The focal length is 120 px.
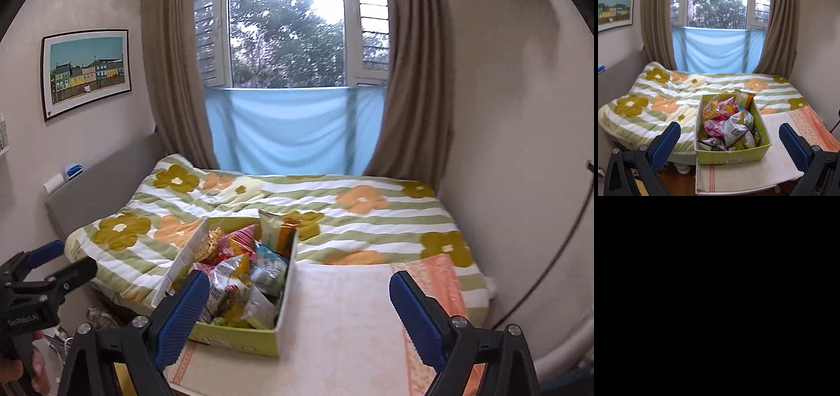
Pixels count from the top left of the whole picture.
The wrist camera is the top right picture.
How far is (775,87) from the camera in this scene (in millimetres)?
1070

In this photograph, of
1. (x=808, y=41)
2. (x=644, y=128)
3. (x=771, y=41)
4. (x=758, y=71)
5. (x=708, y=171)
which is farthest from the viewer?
(x=758, y=71)

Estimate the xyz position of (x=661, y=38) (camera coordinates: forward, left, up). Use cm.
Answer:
(101.2, 62.8, 61.6)

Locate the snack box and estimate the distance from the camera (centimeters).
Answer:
(730, 157), 29.7 centimeters

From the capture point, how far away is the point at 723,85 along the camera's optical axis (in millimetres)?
1105

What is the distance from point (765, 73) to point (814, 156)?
148.0 cm

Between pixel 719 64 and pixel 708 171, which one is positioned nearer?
pixel 708 171

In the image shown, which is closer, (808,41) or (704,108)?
(704,108)

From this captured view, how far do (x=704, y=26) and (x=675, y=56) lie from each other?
49.2 centimetres

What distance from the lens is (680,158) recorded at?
0.592 metres

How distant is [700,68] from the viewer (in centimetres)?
135.6

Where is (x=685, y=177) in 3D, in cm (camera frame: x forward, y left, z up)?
(77.5, 29.2, -65.4)

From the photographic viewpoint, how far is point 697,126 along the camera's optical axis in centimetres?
35.5

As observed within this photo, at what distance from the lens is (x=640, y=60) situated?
0.973m

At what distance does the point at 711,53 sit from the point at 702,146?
3.838 feet

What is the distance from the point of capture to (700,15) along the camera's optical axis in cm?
113.0

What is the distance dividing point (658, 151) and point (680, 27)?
55.43 inches

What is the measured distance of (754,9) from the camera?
1.083 meters
